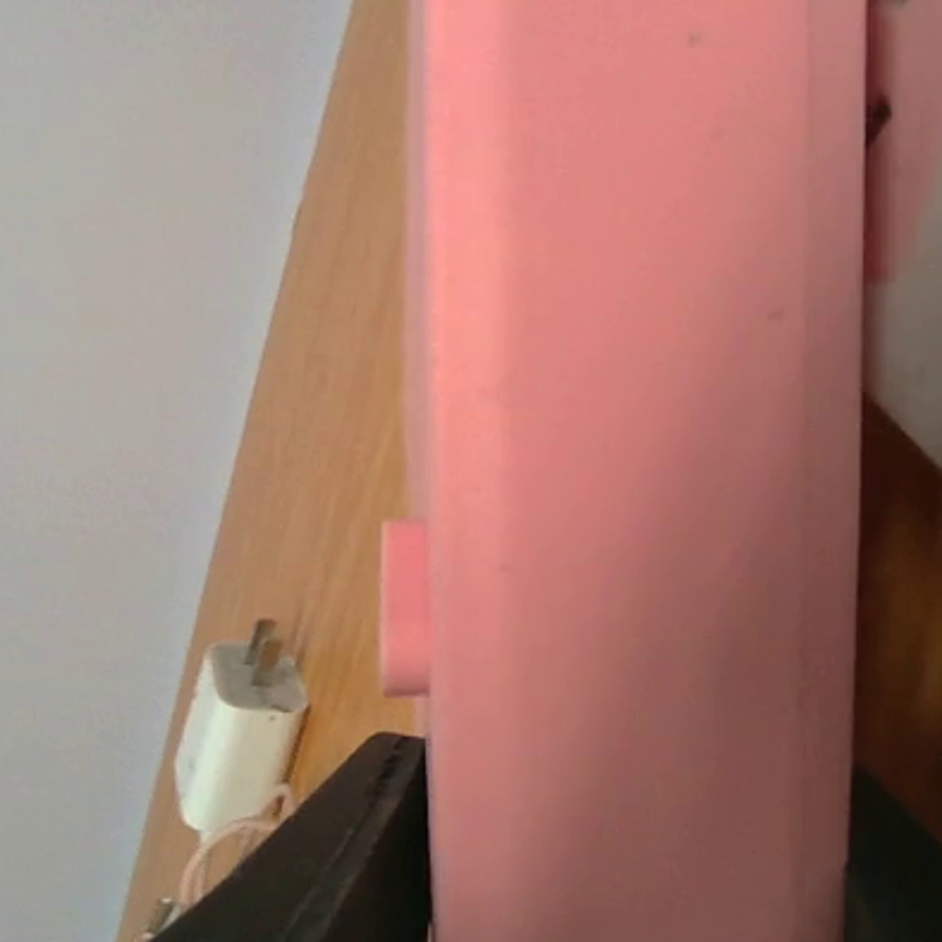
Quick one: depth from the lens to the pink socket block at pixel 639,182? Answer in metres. About 0.07m
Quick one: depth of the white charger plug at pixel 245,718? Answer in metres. About 0.27m
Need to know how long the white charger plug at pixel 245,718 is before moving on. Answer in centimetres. About 6cm
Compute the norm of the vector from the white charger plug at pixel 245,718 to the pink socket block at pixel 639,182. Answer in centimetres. About 25cm
